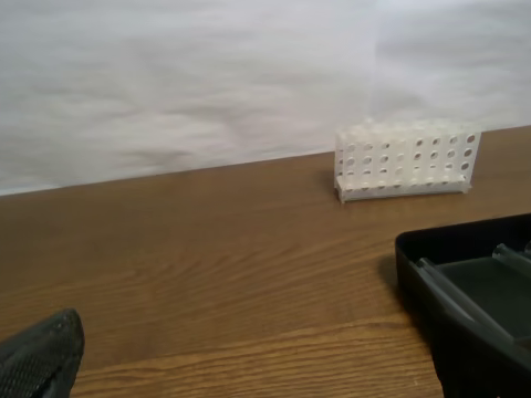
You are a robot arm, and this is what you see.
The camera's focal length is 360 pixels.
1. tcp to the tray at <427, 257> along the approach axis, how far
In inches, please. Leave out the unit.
9.3
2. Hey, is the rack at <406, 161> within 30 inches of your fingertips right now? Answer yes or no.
Yes.
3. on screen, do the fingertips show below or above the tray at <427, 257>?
Below.
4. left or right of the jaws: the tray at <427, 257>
right
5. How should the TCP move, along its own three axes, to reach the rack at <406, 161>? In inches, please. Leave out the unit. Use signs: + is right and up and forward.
7.0, -3.7, 15.3
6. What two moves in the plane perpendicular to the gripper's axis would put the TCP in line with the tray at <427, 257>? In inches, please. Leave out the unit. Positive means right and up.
6.3, -5.4
